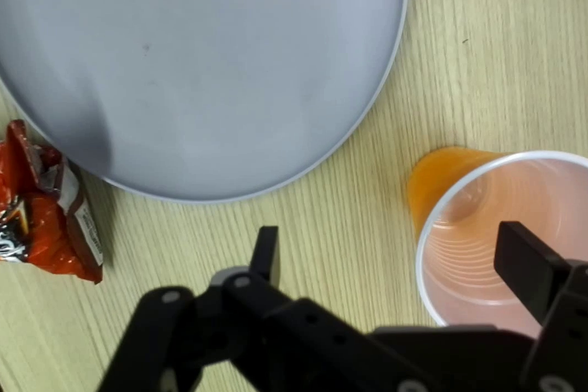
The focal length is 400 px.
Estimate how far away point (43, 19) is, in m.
0.260
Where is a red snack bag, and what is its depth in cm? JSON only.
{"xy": [44, 215], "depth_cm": 24.1}
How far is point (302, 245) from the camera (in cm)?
30.3
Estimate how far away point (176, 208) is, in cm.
29.8
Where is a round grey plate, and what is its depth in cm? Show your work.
Pixel: (204, 99)
Endpoints: (15, 101), (373, 101)
Apparent span = 373 - 15 = 358 px
True span: about 23.3 cm
Depth = focal length * true span / apparent span = 400 * 23.3 / 358 = 26.0 cm
